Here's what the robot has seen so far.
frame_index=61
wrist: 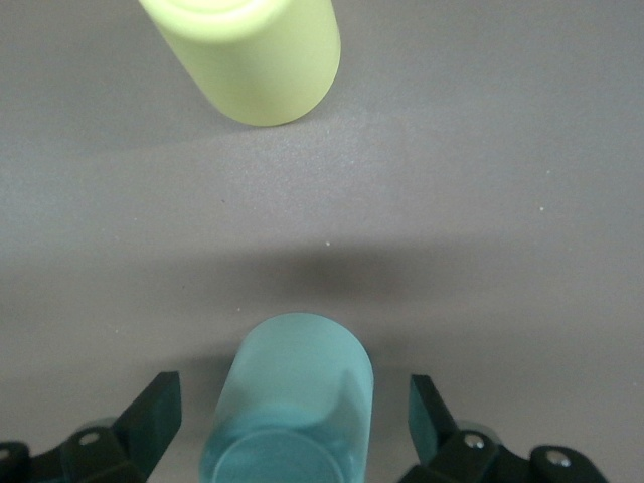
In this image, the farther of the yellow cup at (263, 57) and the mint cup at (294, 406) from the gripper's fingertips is the yellow cup.
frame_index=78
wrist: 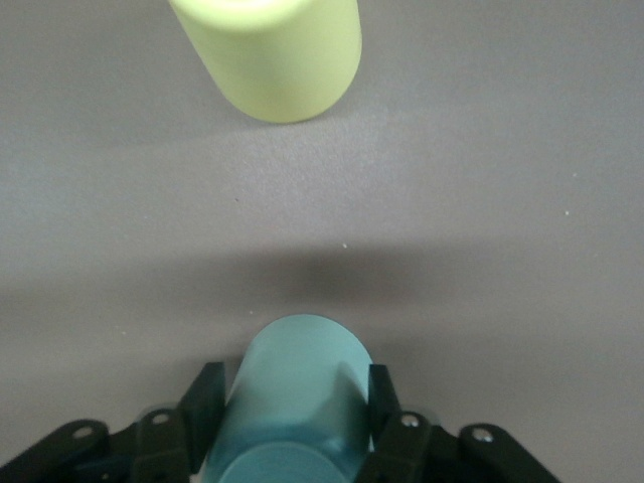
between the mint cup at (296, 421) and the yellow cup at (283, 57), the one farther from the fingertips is the yellow cup.
